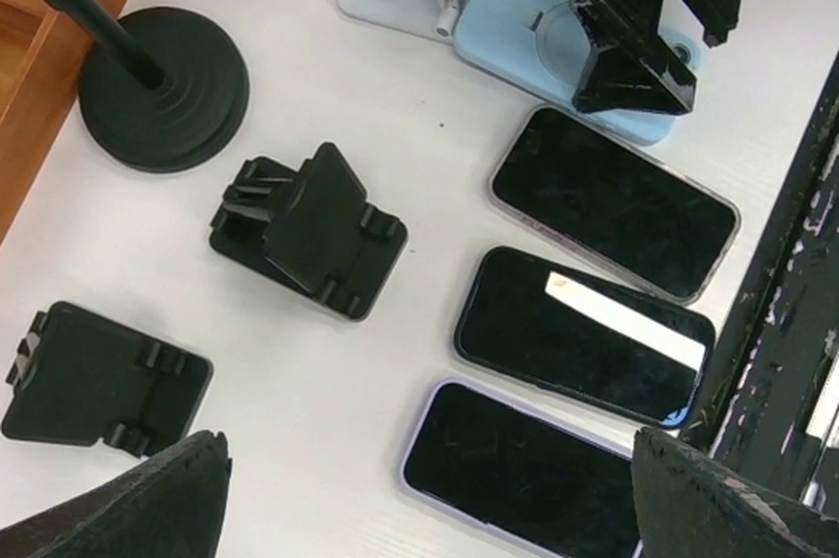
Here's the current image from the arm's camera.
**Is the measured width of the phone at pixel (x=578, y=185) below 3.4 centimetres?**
No.

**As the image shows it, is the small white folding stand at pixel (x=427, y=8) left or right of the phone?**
Left.

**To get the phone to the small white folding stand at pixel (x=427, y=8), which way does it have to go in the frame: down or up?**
Up.

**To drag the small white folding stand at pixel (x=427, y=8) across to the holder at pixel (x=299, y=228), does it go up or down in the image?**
Down.

